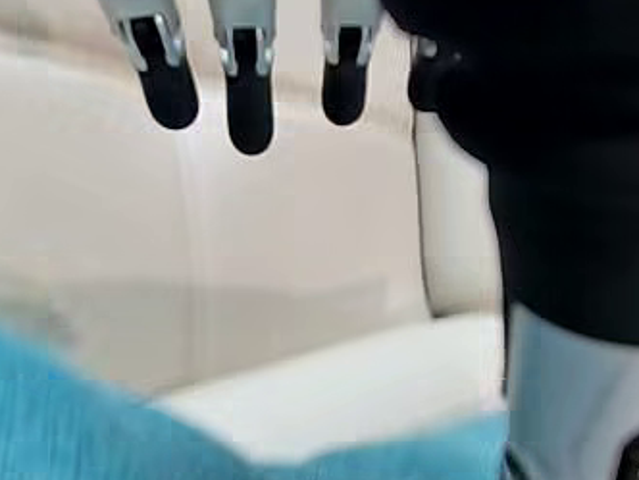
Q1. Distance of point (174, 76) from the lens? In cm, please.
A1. 16.4 cm

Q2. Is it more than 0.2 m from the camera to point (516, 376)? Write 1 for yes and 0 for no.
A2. 0

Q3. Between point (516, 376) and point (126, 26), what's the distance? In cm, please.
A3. 12.5 cm

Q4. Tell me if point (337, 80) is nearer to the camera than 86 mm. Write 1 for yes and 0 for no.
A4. 0

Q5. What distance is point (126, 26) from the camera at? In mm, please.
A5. 147 mm

